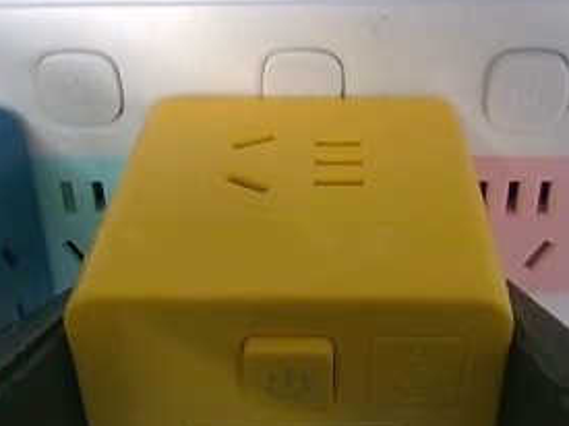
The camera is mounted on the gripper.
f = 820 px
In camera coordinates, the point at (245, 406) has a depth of 0.114 m.
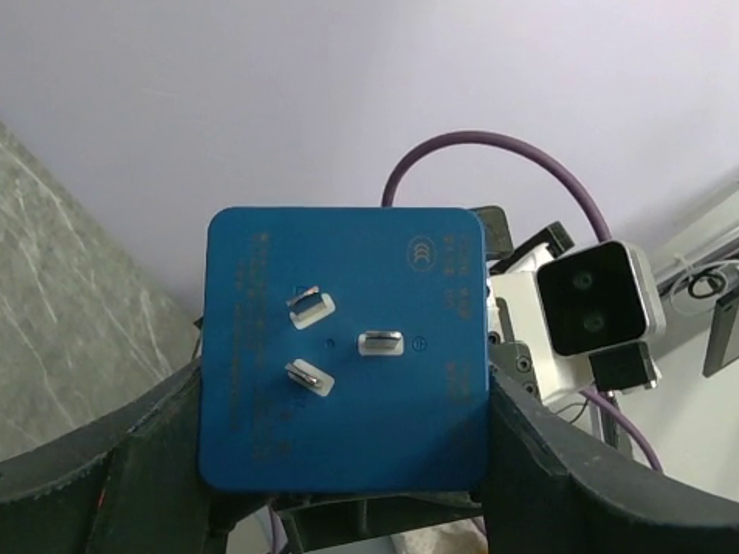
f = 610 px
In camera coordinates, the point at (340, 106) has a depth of 0.677 m.
